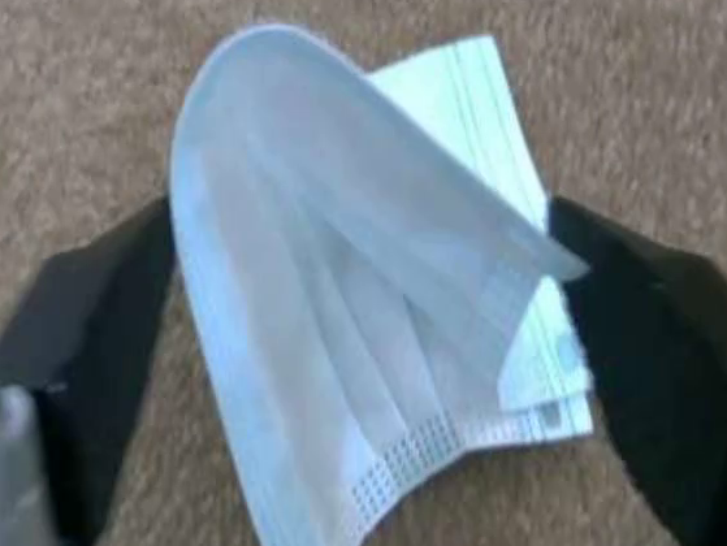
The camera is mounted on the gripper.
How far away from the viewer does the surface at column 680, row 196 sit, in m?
Roughly 0.173 metres.

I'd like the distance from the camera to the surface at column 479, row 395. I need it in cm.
About 14.9 centimetres.

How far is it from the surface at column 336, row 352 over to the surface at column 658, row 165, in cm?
About 9.8 centimetres, straight-line.

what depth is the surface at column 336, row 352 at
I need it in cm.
About 14.7 centimetres from the camera.

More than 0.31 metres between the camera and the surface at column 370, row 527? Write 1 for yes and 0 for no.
0

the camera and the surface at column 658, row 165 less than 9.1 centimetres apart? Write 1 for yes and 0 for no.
0

